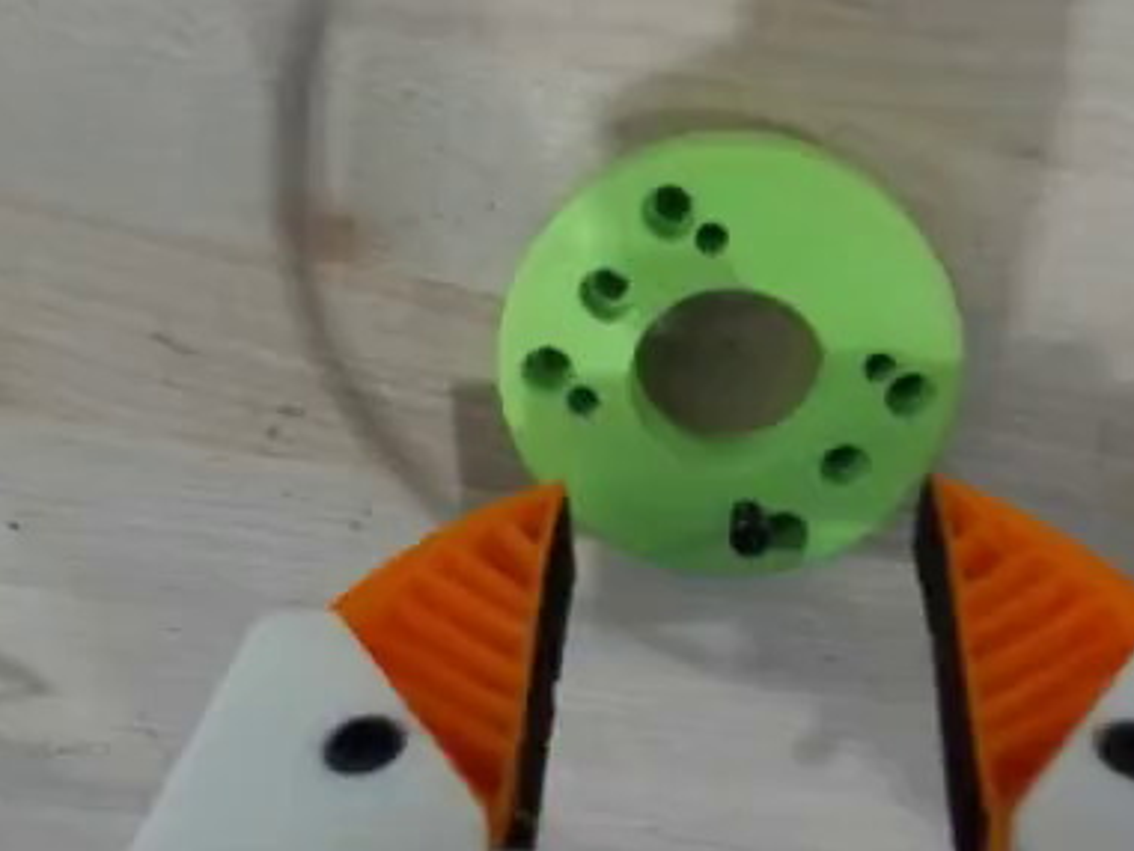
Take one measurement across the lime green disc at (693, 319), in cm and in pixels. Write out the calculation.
True size ~ 8.6 cm
Endpoints: (574, 200), (887, 514)
Size in pixels = sqrt((887 - 574)**2 + (514 - 200)**2) = 443 px
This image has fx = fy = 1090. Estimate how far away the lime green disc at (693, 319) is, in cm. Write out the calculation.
Depth = focal length * true size / size in pixels = 1090 * 8.6 / 443 = 21.2 cm
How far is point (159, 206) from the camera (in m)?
0.21
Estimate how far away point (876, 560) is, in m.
0.25
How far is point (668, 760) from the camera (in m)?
0.27
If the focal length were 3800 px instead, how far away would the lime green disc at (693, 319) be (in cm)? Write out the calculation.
Depth = focal length * true size / size in pixels = 3800 * 8.6 / 443 = 73.8 cm
